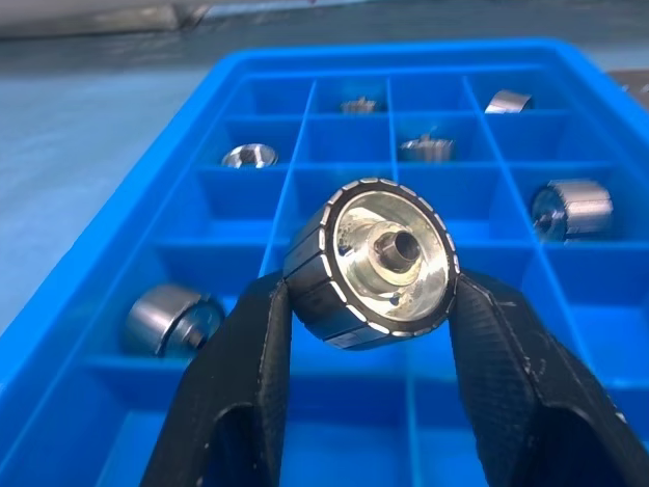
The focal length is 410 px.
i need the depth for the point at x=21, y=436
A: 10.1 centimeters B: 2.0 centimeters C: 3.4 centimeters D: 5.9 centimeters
A: 10.1 centimeters

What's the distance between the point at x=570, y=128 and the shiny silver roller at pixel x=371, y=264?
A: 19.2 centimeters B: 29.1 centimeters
A: 19.2 centimeters

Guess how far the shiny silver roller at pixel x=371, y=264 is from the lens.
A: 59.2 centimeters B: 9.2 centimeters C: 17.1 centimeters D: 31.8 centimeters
B: 9.2 centimeters

